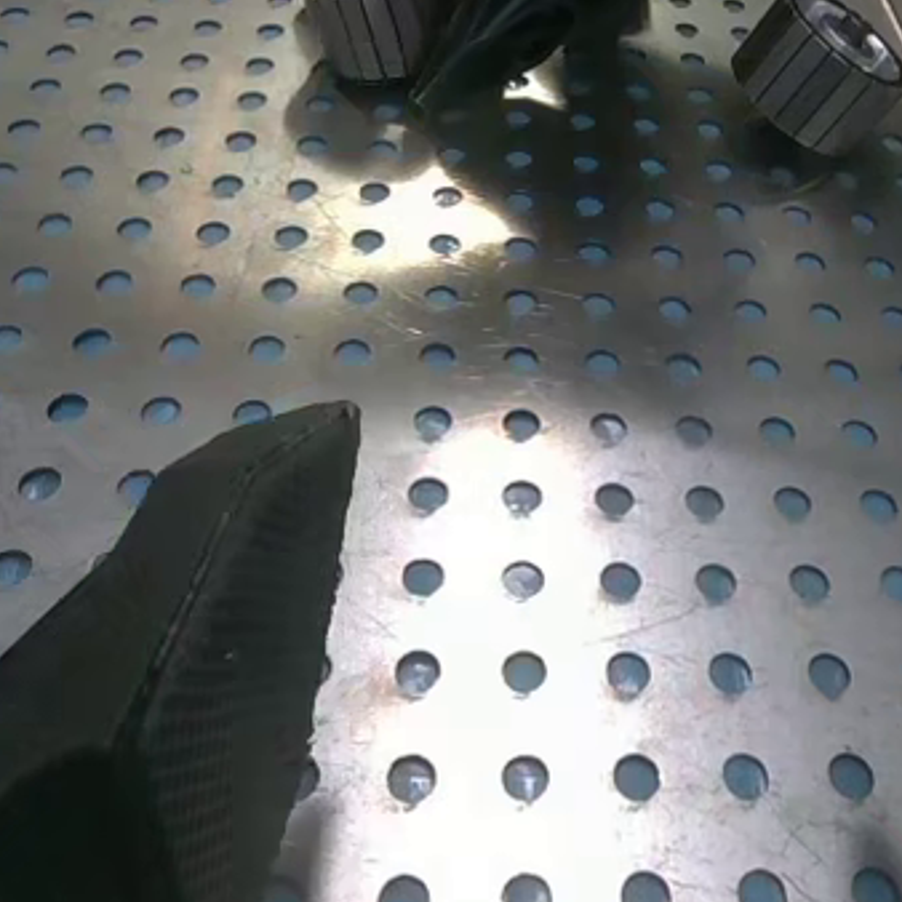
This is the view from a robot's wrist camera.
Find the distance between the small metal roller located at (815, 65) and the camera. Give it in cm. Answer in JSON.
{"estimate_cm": 22.3}
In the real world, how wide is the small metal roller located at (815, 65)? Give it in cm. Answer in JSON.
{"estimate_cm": 3.4}
